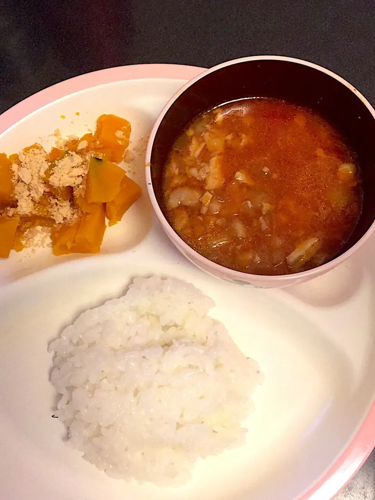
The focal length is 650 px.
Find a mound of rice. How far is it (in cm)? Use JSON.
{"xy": [151, 383], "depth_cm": 30.6}
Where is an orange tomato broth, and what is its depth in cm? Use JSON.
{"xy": [262, 188], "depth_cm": 28.4}
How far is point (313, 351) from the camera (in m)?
0.306
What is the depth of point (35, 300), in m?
0.307
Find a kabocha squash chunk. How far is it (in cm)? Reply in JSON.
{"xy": [122, 200], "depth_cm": 30.9}
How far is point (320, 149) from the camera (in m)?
0.290
